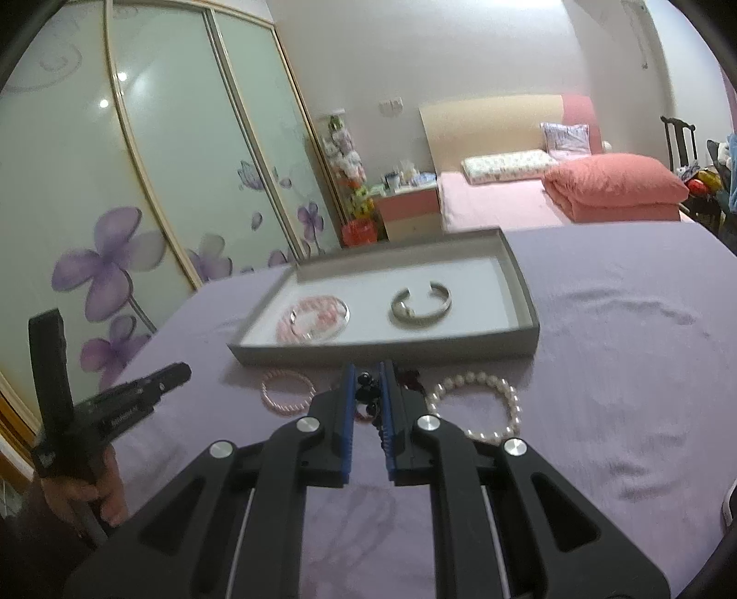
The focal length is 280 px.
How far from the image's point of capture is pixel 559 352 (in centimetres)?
20.1

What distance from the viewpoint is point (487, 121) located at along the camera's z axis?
65.43 inches

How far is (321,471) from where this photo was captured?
0.061 meters

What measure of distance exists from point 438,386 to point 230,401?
0.222 m

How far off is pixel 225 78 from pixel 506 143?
1.970 metres

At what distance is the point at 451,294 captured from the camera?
316mm

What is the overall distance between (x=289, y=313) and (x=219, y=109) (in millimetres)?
1444

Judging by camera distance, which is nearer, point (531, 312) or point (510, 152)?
point (531, 312)

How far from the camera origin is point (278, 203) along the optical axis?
62.01 inches

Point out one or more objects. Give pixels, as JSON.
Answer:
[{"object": "pale pink bracelet", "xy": [286, 392]}, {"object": "white pearl bracelet", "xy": [484, 406]}, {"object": "dark bead string", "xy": [367, 392]}, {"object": "floral wardrobe", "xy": [115, 184]}]

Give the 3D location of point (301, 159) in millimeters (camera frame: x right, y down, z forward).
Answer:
(-490, -1043, 1867)

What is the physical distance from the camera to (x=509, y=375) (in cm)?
20.4

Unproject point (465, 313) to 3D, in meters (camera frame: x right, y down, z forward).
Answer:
(0.101, 0.013, 0.282)

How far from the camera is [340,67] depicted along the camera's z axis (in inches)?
65.66

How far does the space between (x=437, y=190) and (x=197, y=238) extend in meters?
1.532

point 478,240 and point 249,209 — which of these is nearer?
point 478,240

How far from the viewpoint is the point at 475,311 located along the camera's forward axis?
0.280 metres

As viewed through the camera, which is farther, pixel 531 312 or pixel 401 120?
pixel 401 120
